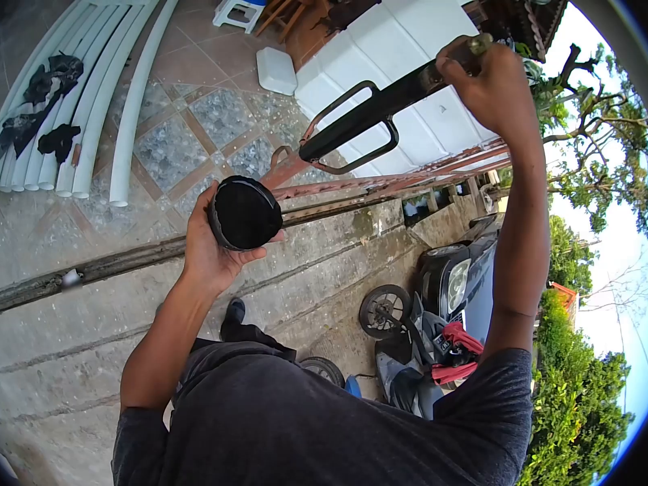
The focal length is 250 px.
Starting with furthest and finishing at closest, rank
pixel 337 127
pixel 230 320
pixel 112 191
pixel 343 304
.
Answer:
pixel 343 304, pixel 230 320, pixel 112 191, pixel 337 127

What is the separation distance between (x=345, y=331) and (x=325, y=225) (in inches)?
33.48

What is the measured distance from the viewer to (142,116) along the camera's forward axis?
87.9cm

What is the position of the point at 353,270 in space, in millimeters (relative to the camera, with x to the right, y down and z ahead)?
(234, 218, 1996)

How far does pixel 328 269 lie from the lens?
1830 millimetres

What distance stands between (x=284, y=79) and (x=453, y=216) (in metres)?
3.149

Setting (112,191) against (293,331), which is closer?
(112,191)

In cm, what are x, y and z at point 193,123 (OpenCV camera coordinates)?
(-69.0, -63.6, 108.3)

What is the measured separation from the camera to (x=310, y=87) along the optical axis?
138.3 cm

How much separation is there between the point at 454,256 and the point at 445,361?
55.50 inches

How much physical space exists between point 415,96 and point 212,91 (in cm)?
130.3

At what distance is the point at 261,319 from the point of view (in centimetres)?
145.1

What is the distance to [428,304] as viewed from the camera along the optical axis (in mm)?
2162

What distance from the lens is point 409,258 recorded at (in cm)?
264.9

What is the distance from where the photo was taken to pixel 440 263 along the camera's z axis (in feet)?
7.891

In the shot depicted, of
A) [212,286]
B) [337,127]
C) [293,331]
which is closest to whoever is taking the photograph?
[212,286]

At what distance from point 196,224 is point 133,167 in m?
1.086

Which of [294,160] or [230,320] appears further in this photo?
[230,320]

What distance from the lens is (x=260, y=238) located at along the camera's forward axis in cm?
26.6

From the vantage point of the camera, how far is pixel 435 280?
224.6cm

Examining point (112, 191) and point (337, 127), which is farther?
point (112, 191)

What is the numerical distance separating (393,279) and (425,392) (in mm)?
1143

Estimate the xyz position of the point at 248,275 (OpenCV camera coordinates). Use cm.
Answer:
(-43.6, 19.2, 140.3)
